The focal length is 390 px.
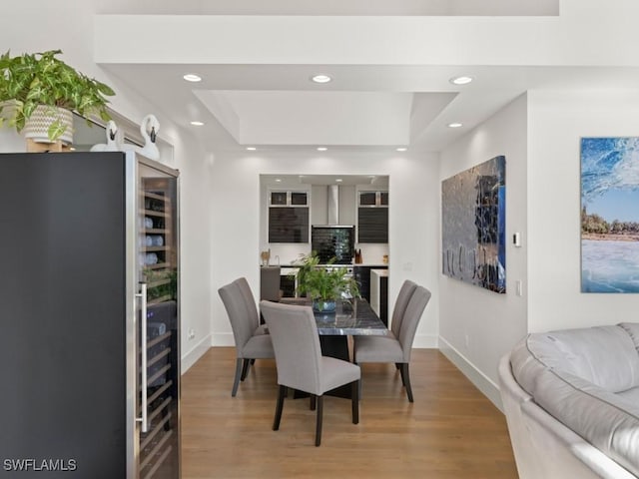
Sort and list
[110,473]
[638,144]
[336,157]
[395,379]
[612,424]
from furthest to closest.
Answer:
[336,157] > [395,379] > [638,144] > [110,473] > [612,424]

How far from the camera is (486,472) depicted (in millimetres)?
2504

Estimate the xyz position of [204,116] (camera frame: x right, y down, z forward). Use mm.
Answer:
(-1104, -1180, 3781)

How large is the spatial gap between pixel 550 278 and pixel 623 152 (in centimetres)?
107

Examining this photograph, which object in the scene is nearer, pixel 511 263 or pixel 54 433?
pixel 54 433

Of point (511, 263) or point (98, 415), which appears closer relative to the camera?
point (98, 415)

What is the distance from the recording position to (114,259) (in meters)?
1.60

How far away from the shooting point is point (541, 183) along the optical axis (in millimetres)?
2980

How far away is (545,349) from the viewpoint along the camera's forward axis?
209cm

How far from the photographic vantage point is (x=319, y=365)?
2822 mm

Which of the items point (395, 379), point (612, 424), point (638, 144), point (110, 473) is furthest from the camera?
point (395, 379)

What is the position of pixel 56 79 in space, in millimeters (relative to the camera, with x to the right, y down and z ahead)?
(-1131, -689, 1698)

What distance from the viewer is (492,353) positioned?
3.57 metres

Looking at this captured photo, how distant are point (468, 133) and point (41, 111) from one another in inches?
148

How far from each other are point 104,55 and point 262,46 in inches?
40.1

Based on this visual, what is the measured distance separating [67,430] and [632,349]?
3137mm

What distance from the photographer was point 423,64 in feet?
8.32

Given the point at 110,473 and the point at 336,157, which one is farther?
the point at 336,157

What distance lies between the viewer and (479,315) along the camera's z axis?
388 cm

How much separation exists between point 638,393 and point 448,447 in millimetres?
1219

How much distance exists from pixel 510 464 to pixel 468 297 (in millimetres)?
1843

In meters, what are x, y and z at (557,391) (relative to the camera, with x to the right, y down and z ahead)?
(0.95, 0.61, 1.58)

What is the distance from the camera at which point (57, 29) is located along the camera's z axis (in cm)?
226
